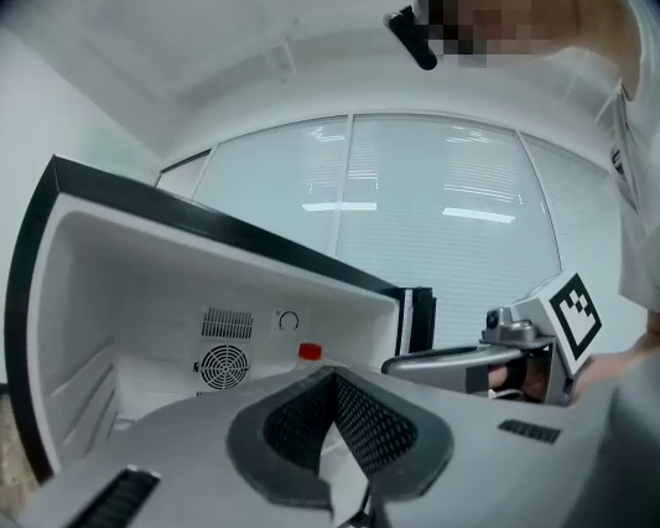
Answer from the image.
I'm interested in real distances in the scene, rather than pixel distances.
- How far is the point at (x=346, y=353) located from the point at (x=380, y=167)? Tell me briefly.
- Estimated: 845 mm.
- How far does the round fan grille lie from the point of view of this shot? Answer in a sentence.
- I'd estimate 259 mm.
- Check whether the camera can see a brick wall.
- No
